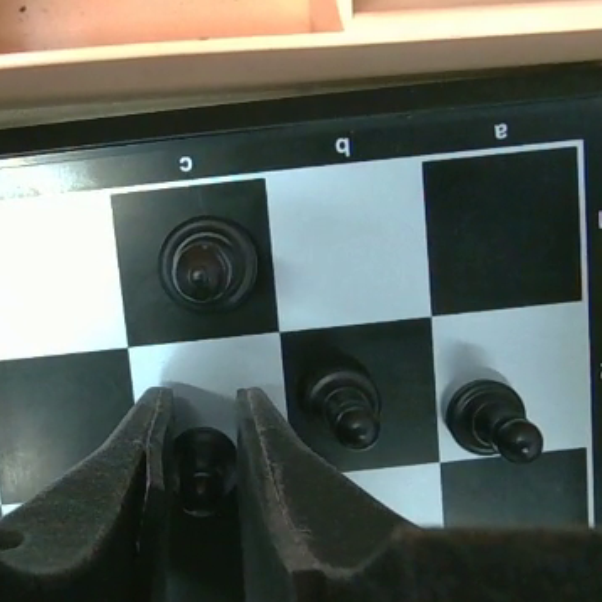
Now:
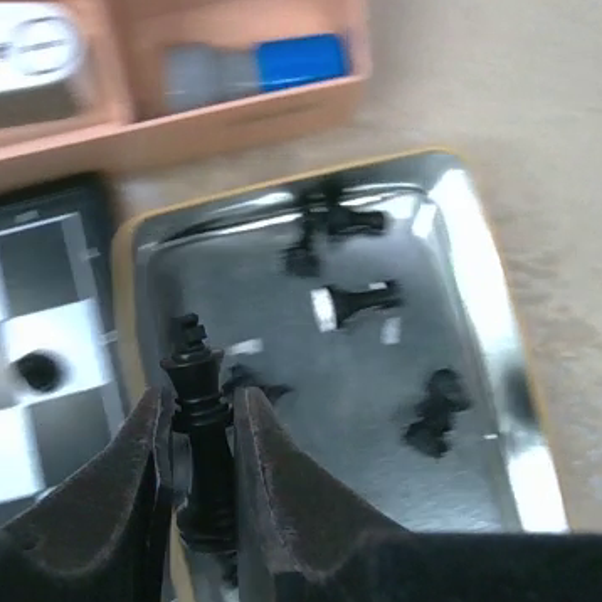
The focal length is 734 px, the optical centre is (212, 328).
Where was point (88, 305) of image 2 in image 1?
[584, 311]
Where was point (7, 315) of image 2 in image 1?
[436, 307]
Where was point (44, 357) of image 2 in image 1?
[493, 391]
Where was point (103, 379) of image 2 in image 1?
[590, 441]
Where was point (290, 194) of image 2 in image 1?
out of view
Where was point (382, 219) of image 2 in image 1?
out of view
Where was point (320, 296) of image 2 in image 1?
out of view
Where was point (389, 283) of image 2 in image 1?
out of view
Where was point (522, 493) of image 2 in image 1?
out of view
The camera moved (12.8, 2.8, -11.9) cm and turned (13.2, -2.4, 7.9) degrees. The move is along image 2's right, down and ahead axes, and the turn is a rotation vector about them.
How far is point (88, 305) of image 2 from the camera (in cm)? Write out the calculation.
Match in image 1: (584, 311)
Lens distortion: small
Without the rotation = (584, 311) rotated by (-13.2, 2.4, -7.9) degrees = (635, 428)
Parallax in x = 635 - 88 = 547 px
Pixels from centre = 635 - 212 = 423 px
Depth = (focal length · move right - pixels from centre · move ahead) / parallax = (734 · 12.8 - 423 · (-11.9)) / 547 = (9395.2 - (-5033.7)) / 547 = 14428.9 / 547 = 26.4 cm
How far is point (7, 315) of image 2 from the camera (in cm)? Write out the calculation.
Match in image 1: (436, 307)
Lens distortion: small
Without the rotation = (436, 307) rotated by (-13.2, 2.4, -7.9) degrees = (481, 444)
Parallax in x = 481 - 7 = 474 px
Pixels from centre = 481 - 212 = 269 px
Depth = (focal length · move right - pixels from centre · move ahead) / parallax = (734 · 12.8 - 269 · (-11.9)) / 474 = (9395.2 - (-3201.1)) / 474 = 12596.3 / 474 = 26.6 cm
